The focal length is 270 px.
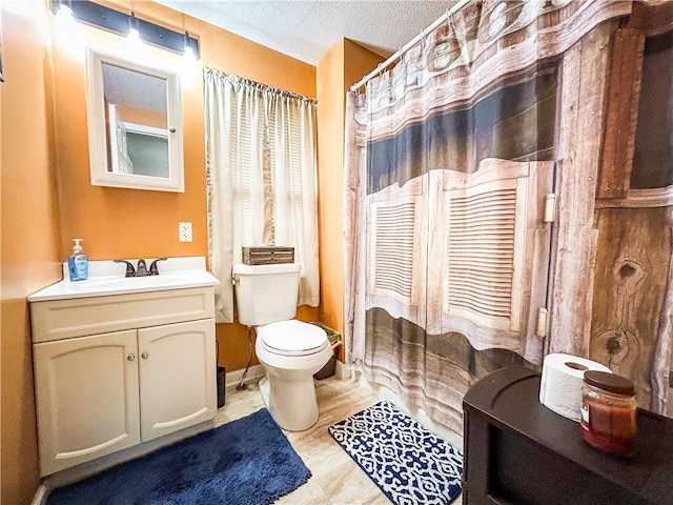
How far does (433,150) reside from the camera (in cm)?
131

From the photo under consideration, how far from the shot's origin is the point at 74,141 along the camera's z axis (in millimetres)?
1397

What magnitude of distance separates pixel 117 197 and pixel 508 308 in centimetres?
198

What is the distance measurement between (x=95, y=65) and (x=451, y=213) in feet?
6.37

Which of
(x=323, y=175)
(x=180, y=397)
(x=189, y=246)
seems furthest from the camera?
(x=323, y=175)

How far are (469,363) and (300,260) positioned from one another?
125 centimetres

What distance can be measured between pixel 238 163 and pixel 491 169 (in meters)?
1.46

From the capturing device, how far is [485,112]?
111 cm

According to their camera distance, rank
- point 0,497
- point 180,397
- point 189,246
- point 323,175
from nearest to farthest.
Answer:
point 0,497 → point 180,397 → point 189,246 → point 323,175

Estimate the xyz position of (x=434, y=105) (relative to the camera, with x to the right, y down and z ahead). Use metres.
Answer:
(0.46, -0.69, 1.30)

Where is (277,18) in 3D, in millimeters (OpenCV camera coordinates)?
(-354, -1393, 1636)

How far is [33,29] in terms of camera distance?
114cm

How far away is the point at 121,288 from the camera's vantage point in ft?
3.83

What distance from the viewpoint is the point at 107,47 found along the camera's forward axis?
1478mm

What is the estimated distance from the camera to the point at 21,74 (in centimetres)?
103

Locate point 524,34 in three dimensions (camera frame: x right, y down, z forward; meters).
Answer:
(0.67, -0.78, 0.98)

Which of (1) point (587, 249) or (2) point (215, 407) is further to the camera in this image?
(2) point (215, 407)

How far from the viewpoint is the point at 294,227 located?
1.99m

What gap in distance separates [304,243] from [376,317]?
0.74 metres

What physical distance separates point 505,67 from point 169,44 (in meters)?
1.78

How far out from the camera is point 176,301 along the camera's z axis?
4.22ft

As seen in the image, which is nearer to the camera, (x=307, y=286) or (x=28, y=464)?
(x=28, y=464)
